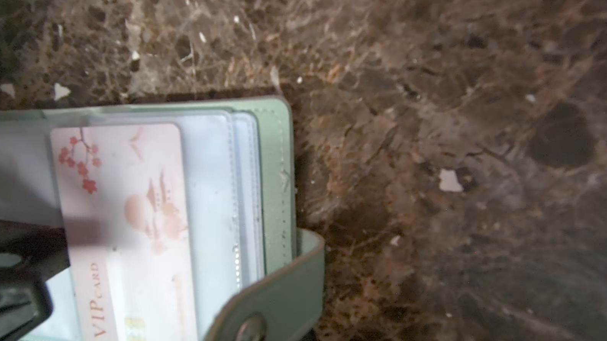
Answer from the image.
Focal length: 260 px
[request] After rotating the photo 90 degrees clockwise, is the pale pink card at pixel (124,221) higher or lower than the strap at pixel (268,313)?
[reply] higher
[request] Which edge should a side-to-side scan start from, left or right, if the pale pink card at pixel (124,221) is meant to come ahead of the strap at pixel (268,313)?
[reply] left
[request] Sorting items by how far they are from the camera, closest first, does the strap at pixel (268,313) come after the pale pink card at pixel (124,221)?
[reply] no
